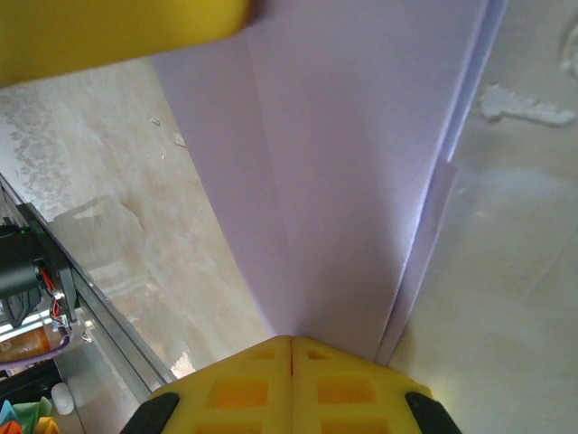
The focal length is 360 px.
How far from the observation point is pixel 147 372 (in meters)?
0.217

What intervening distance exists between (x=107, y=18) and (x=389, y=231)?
5.3cm

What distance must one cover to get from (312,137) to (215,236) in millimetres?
52

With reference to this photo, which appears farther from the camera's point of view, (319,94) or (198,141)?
(198,141)

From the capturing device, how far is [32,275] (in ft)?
1.178

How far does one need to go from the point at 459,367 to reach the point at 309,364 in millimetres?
29

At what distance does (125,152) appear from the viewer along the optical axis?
14.8 centimetres

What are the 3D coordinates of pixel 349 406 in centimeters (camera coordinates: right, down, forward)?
(1.0, 3.2, 6.0)

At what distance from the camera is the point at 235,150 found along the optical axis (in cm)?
9.1

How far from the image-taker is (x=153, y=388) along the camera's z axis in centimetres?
21.8

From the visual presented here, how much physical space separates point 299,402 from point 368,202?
37mm

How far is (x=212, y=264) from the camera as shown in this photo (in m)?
0.117

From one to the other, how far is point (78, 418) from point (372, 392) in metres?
0.755

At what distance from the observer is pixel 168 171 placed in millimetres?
122

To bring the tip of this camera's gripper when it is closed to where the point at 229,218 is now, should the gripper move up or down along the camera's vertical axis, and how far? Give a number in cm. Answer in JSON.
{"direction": "up", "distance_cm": 3.6}

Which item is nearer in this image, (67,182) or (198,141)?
(198,141)

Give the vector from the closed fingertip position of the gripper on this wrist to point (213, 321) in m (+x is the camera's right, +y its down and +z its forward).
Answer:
(-0.028, 0.001, 0.035)

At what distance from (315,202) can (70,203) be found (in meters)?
0.236

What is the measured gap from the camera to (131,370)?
0.819ft

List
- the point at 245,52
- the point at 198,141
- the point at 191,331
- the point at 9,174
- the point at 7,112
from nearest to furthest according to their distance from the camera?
the point at 245,52 → the point at 198,141 → the point at 191,331 → the point at 7,112 → the point at 9,174

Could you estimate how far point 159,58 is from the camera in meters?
0.107

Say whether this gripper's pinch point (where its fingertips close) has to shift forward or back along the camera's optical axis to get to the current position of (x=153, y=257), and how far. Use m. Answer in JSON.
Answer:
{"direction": "forward", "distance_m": 0.061}

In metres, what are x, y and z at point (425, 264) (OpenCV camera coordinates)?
(0.023, 0.007, 0.060)

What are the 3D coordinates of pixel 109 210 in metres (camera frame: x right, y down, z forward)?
(-0.093, -0.006, 0.184)

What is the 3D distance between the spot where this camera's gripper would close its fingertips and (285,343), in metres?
0.011

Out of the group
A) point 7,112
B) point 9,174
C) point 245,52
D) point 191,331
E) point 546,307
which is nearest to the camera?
point 546,307

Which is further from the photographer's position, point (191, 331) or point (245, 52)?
point (191, 331)
